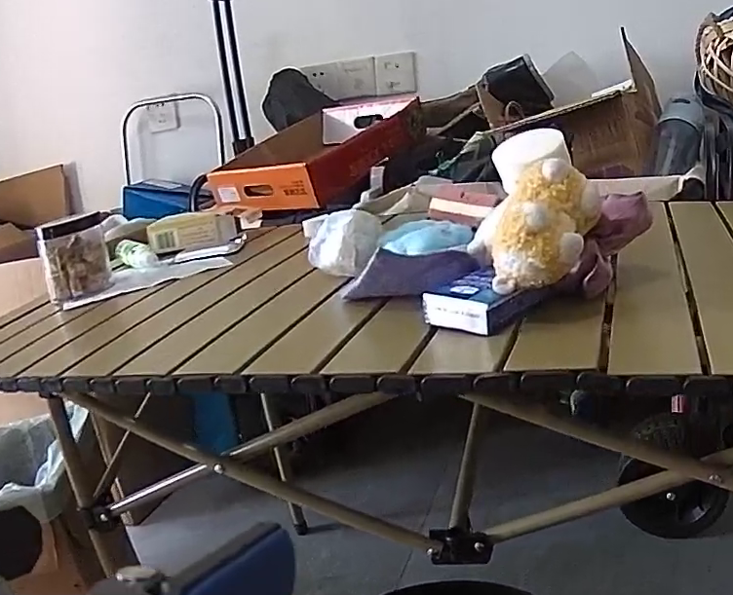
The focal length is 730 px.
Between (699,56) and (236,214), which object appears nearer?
(236,214)

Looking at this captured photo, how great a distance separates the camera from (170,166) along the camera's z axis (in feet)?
5.673

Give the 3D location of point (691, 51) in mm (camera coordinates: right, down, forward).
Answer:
(613, -502, 1266)

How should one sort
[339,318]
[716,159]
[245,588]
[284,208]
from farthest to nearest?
1. [284,208]
2. [716,159]
3. [339,318]
4. [245,588]

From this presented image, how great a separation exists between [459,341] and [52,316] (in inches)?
19.81

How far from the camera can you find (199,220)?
3.168 ft

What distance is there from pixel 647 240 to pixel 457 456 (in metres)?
0.745

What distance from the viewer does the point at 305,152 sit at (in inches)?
53.10

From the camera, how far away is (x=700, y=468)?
1.480 ft

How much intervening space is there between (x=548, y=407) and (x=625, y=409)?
934mm

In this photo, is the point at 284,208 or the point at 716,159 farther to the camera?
the point at 284,208

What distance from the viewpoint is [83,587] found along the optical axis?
2.447 ft

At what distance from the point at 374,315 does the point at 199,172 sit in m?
1.271

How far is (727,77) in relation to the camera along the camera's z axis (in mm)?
1130

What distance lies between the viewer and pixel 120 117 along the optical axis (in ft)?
5.707

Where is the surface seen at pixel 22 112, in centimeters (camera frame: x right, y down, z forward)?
(-98.8, -52.2, 183.5)

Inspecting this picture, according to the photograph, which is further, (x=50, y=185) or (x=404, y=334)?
(x=50, y=185)

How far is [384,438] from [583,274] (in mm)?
984

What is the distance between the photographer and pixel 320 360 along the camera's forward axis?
1.559 ft

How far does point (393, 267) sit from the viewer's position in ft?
1.764

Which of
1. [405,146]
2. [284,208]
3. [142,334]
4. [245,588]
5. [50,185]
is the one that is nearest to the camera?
[245,588]

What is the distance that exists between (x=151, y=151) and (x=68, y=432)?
3.894 feet

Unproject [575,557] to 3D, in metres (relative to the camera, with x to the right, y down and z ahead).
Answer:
(0.290, 0.373, 0.958)
